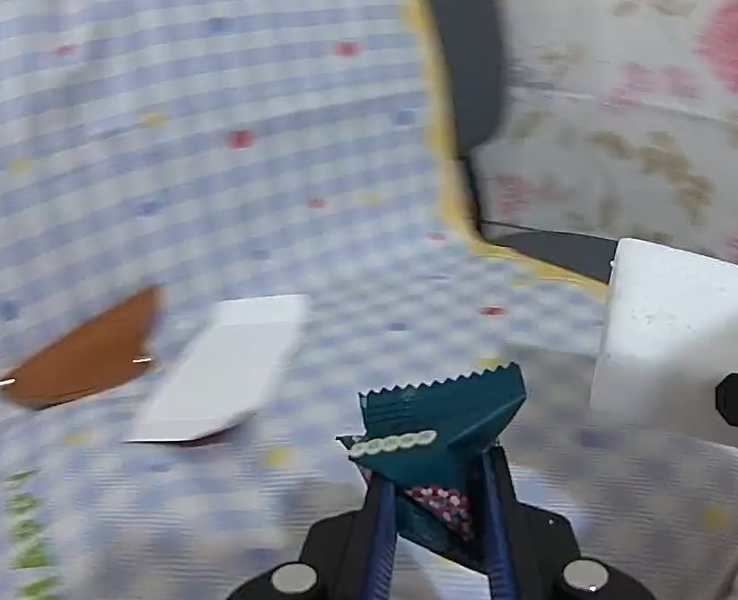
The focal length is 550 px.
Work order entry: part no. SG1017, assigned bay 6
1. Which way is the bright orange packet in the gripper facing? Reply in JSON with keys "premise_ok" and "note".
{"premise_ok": false, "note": "The packet in the gripper is dark teal, not bright orange."}
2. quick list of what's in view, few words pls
Wrapper, brown item, white folded piece, white block, patterned fabric, gripper
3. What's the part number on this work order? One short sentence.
The part number is SG1017.
4. What's the distance between the white foam block seen at (677,346) and the teal snack wrapper seen at (439,427) in millimeters?
As the crow flies, the white foam block seen at (677,346) to the teal snack wrapper seen at (439,427) is 112 mm.
5. Depth check: is the white foam block seen at (677,346) in front of the brown leather sheath seen at (89,355) from the camera's point of view? Yes or no?
Yes.
6. What's the z-distance of the spot at (293,500) from the camera in millimeters?
The spot at (293,500) has a depth from the camera of 235 mm.
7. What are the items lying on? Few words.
Blue and white checkered cloth
